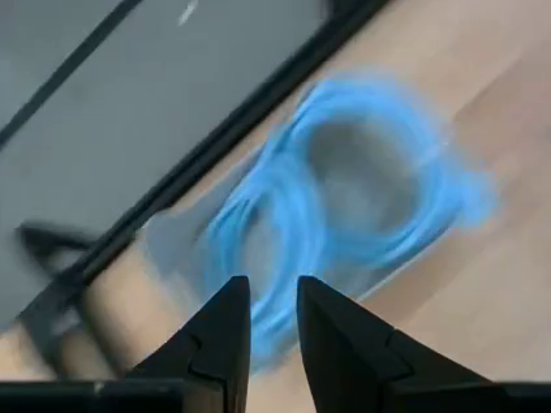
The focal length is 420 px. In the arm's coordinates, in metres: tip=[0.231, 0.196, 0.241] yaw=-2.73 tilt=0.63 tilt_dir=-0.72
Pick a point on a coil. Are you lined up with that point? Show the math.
Coil: at (360, 226)
Spot straight below the gripper: (337, 301)
Error right in the image: about 0.022 m
Error up in the image: about 0.061 m
Image right, in the arm's axes = (cos(yaw), sin(yaw)) = (cos(-2.73), sin(-2.73)) = (-0.916, -0.400)
Image up, in the arm's axes = (-sin(yaw), cos(yaw)) = (0.400, -0.916)
Move = error right * image right + error up * image up = 0.022 * (-0.916, -0.400) + 0.061 * (0.400, -0.916) = (0.004, -0.065) m
Target = tip + move = (0.231, 0.196) + (0.004, -0.065) = (0.235, 0.131) m
Distance to move = sqrt(0.004^2 + (-0.065)^2) = 0.065 m
Lined up (within 0.02 m)? 0.065 >= 0.02, so no
